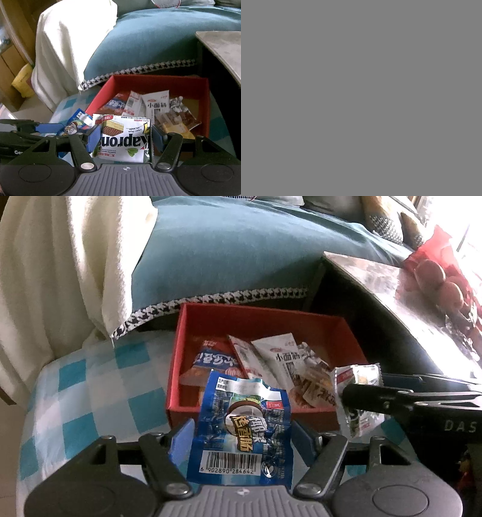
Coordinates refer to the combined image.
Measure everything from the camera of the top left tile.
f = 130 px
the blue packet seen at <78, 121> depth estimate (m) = 0.219
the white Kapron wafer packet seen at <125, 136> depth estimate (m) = 0.136
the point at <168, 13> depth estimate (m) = 0.526
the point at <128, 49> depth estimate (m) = 0.360
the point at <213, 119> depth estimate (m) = 0.252
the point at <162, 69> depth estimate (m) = 0.372
